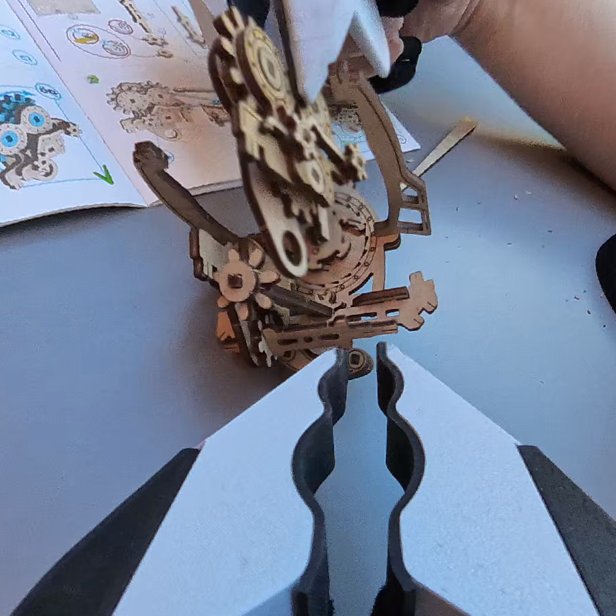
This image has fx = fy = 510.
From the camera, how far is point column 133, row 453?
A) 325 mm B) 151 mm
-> B
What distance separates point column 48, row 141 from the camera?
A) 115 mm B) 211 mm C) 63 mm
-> B
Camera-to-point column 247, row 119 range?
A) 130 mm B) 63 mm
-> A
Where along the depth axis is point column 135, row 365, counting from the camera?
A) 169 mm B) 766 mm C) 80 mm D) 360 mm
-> A
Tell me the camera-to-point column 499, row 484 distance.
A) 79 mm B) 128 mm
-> A
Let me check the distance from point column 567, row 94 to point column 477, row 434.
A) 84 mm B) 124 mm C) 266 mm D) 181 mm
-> C
